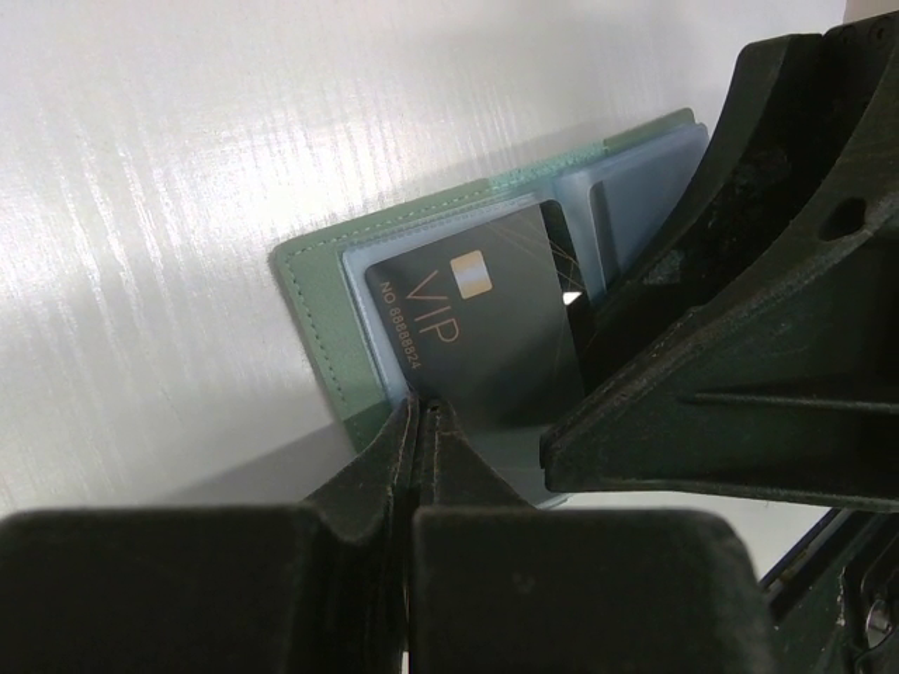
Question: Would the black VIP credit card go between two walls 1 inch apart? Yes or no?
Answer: No

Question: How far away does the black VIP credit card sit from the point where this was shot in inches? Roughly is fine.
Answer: 6 inches

